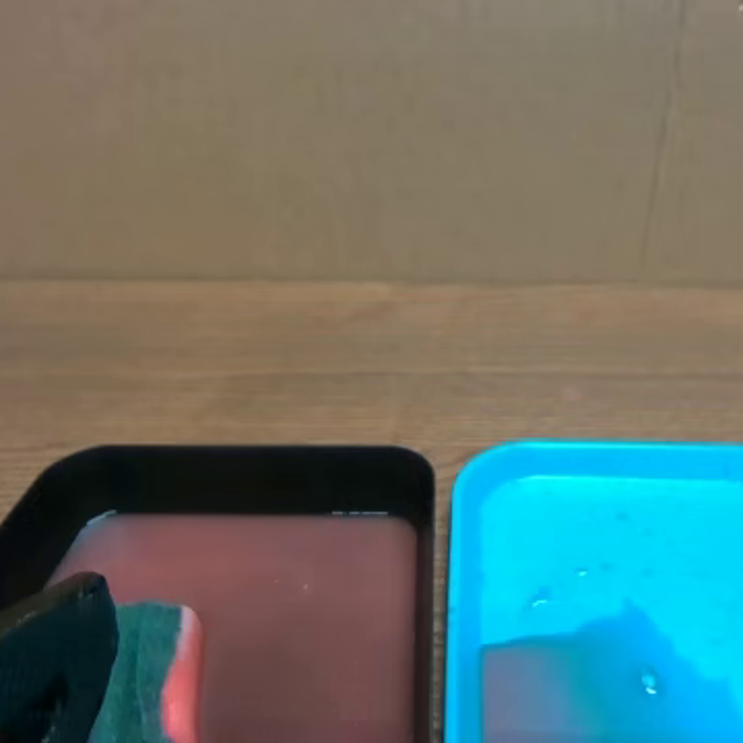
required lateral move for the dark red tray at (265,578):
left
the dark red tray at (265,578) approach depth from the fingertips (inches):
6.4
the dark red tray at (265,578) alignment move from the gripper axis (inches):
left: 3.2, then down: 5.8
